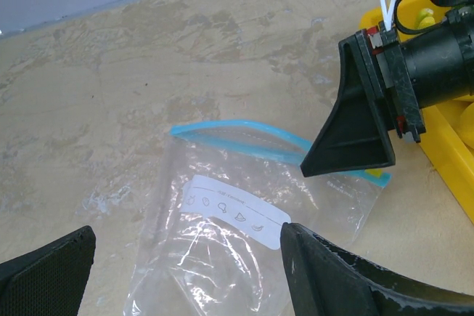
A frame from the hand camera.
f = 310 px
Determine the left-right offset of the yellow tray @ (469, 196) from the fingertips. Measure in metres. Leave out the unit. Count right as positive. +0.258
Tool tip moves 0.05 m along its heading. Still short of the yellow tray @ (469, 196) afterwards? Yes.
